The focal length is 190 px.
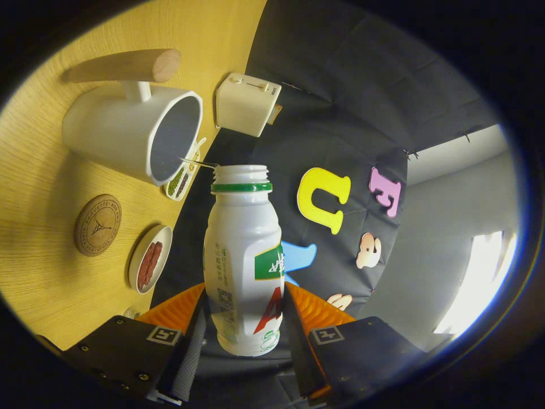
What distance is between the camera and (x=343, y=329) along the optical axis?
0.066m

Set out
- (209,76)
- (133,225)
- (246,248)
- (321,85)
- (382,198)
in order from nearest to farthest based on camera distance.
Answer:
(246,248) → (133,225) → (209,76) → (321,85) → (382,198)

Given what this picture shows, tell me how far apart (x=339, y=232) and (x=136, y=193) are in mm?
918

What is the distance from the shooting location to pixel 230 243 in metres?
0.094

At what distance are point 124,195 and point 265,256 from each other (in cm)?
21.5

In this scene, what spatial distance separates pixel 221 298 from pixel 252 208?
69 mm

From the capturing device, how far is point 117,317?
0.168 feet

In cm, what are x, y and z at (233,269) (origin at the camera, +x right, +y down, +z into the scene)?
(-2.1, 4.0, 9.3)

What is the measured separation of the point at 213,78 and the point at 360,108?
0.999m

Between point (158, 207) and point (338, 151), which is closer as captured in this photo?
point (158, 207)

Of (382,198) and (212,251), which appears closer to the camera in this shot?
(212,251)

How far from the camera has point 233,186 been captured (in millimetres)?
96

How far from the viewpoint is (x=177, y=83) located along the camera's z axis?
7.48 inches

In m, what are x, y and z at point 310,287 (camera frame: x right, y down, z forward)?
(0.212, 0.487, 0.864)

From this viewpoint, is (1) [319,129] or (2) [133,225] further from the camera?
(1) [319,129]

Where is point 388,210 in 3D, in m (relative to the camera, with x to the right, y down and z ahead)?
(0.779, 0.035, 1.069)

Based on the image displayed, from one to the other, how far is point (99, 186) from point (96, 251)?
0.086m

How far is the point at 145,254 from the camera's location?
0.260 meters

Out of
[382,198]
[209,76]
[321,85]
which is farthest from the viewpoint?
[382,198]

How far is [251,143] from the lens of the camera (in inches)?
31.75

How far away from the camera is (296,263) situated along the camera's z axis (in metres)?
0.844

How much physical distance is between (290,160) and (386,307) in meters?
1.478

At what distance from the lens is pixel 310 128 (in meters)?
0.905
